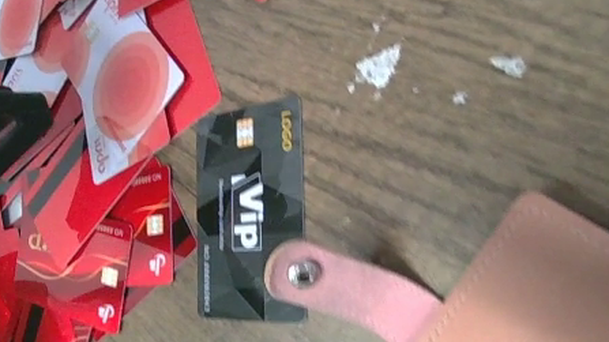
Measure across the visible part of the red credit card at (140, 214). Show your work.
Actual size ≈ 5.2 cm
Edges: (139, 175), (142, 285)
Size in pixels = √((142 − 139)² + (285 − 175)²) = 110 px
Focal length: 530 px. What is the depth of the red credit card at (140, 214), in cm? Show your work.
Depth = focal length × actual size / size in pixels = 530 × 5.2 / 110 = 25.1 cm
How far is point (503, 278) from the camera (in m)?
0.147
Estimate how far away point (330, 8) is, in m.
0.198
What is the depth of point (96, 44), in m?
0.279
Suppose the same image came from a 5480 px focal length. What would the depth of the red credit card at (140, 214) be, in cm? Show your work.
Depth = focal length × actual size / size in pixels = 5480 × 5.2 / 110 = 259.1 cm
